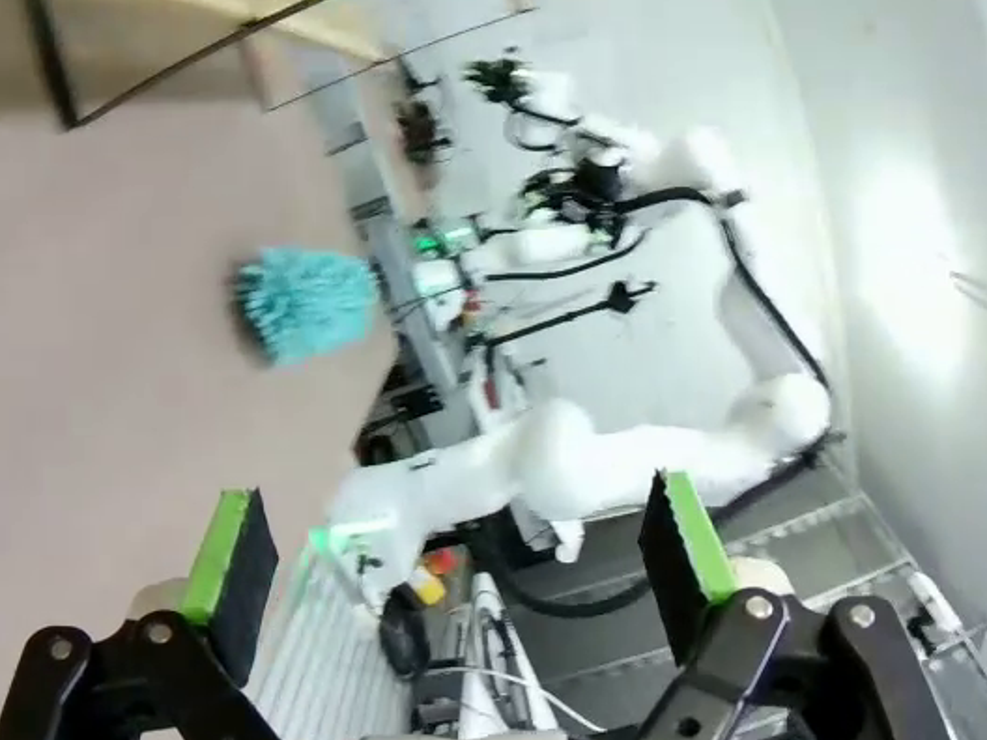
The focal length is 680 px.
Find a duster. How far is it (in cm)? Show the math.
Position in the image: (305, 303)
Endpoints: (290, 247), (321, 354)
Apparent span = sqrt((321 - 290)^2 + (354 - 247)^2) = 111 px
Real span ≈ 11.7 cm
Depth = focal length * real span / apparent span = 680 * 11.7 / 111 = 71.7 cm
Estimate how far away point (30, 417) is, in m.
0.32
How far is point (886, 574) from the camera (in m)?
3.09
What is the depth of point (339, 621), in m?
0.85
